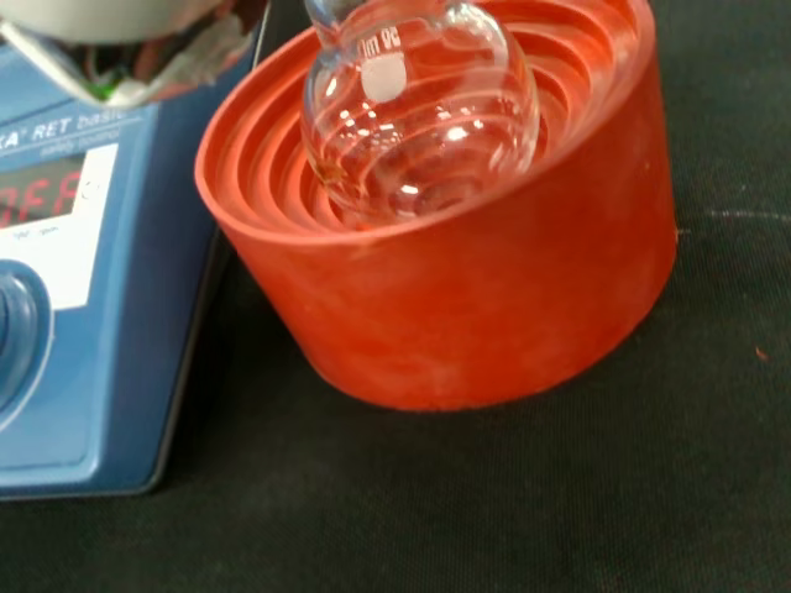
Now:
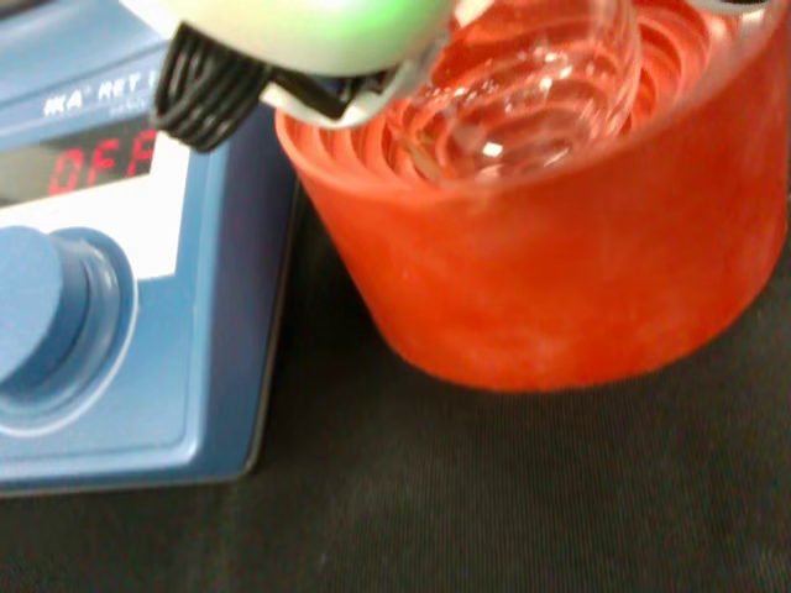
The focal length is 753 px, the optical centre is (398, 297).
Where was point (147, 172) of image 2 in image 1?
[70, 211]
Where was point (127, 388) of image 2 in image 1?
[41, 413]
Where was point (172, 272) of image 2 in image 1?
[84, 302]
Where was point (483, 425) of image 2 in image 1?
[379, 447]
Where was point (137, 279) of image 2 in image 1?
[54, 309]
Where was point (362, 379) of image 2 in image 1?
[276, 402]
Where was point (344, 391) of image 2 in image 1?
[258, 413]
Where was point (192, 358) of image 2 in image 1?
[99, 386]
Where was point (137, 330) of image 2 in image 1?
[52, 358]
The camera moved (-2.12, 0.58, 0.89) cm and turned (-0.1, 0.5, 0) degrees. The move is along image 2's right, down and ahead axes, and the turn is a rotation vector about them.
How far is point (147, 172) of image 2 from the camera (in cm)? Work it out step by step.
In image 1: (70, 211)
Lens distortion: small
Corrected for the turn = (70, 211) rotated by (0.1, -0.5, 0) degrees = (62, 209)
Shift in x = 62 - 147 = -85 px
Pixels from centre = 62 - 398 = -336 px
Depth = (focal length * move right - pixels from centre * move ahead) / shift = (753 * (-2.12) - (-336) * 0.89) / (-85) = (-1596.36 - (-299.04)) / (-85) = -1297.32 / (-85) = 15.3 cm
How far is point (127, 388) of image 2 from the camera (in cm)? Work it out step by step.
In image 1: (41, 413)
Lens distortion: small
Corrected for the turn = (41, 413) rotated by (0.1, -0.5, 0) degrees = (33, 412)
Shift in x = 33 - 127 = -94 px
Pixels from centre = 33 - 398 = -365 px
Depth = (focal length * move right - pixels from centre * move ahead) / shift = (753 * (-2.12) - (-365) * 0.89) / (-94) = (-1596.36 - (-324.85)) / (-94) = -1271.51 / (-94) = 13.5 cm
